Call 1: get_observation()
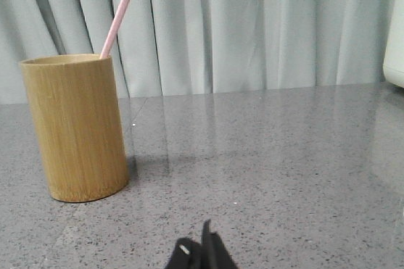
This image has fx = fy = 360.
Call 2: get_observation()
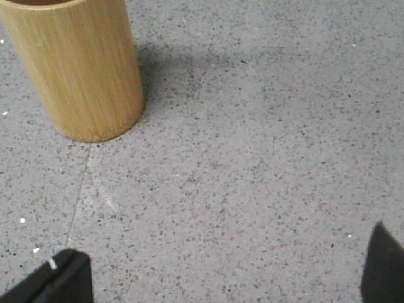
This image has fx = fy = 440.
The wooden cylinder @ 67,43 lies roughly eight inches from the fingertips.
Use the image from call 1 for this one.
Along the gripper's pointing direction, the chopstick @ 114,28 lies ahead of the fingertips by ten inches.
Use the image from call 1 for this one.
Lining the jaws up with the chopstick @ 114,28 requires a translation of three inches to the left and three inches up.
